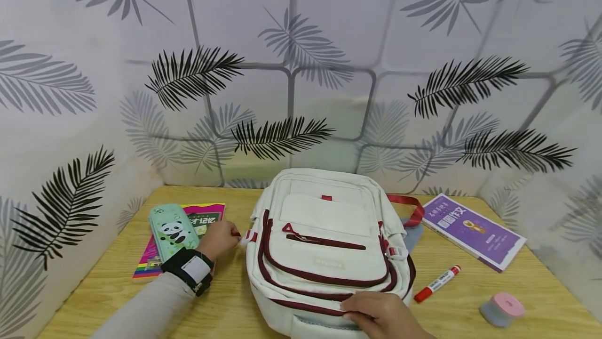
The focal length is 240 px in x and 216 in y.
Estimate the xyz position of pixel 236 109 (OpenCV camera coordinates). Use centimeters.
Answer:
(-15.3, -16.2, 58.8)

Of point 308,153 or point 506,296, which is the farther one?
point 308,153

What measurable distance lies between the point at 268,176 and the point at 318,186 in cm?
18.1

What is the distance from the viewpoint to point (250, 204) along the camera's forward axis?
0.701 metres

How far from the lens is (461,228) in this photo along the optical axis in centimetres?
63.0

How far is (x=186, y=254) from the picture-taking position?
1.343ft

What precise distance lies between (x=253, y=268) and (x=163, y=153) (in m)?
0.467

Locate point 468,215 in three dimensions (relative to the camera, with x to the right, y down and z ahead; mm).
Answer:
(464, 138, 670)

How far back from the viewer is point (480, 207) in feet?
2.365

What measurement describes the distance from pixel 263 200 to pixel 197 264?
0.223 m

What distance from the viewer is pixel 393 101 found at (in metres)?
0.565

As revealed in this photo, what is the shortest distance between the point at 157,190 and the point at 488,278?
880 mm

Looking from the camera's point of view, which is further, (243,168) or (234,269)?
(243,168)

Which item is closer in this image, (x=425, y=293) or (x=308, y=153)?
(x=425, y=293)

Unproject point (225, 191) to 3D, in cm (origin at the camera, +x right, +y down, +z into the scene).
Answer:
(-22.3, 7.3, 73.1)

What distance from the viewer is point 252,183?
759 mm

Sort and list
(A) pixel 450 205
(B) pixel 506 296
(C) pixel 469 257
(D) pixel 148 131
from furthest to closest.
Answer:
1. (A) pixel 450 205
2. (D) pixel 148 131
3. (C) pixel 469 257
4. (B) pixel 506 296

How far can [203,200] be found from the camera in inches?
27.51

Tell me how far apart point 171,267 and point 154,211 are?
240mm

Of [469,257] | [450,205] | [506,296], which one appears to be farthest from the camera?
[450,205]

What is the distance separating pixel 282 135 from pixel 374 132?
238mm

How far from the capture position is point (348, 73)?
0.544 m

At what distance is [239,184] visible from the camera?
2.480 ft
